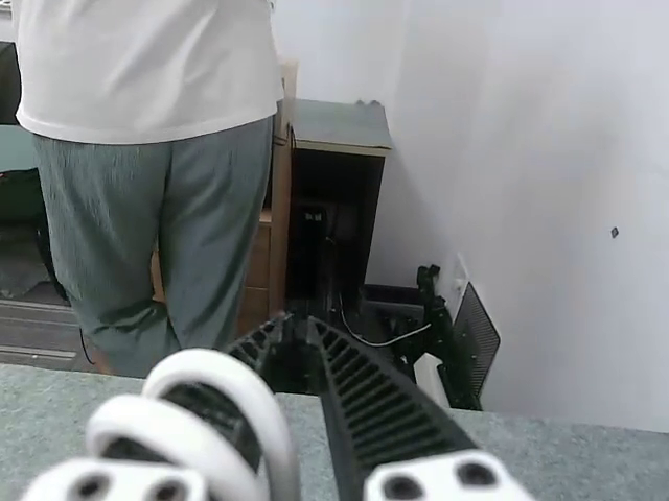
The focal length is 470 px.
Of the spot at pixel (185, 136) and the spot at pixel (33, 196), which has the smaller depth?
Of the spot at pixel (33, 196) and the spot at pixel (185, 136), the one nearer the lens is the spot at pixel (185, 136).
Checking: how far is the spot at pixel (28, 44) from my camera right now, in centimetres?
From the look of it, the spot at pixel (28, 44) is 57cm from the camera.
Less than 80cm between the lens and the spot at pixel (83, 53)? True or false?
True
How far back from the lens is the spot at pixel (418, 125), in centimetres?
The camera is separated from the spot at pixel (418, 125) by 145cm.
how far away is the spot at pixel (33, 196) from the spot at pixel (185, 136)
Answer in centimetres.
A straight line from the spot at pixel (185, 136) to the spot at pixel (33, 196) would be 108cm long.
Please estimate how far the spot at pixel (418, 125) lies from the spot at pixel (349, 104). Answer in centimetres.
The distance from the spot at pixel (418, 125) to the spot at pixel (349, 104) is 23cm.
Let me know the depth of the spot at pixel (349, 104). Answer in centimetres.
The spot at pixel (349, 104) is at a depth of 150cm.
How far is the spot at pixel (45, 332) from me, looking through this camera, in centimetres?
In camera coordinates, the spot at pixel (45, 332) has a depth of 146cm.
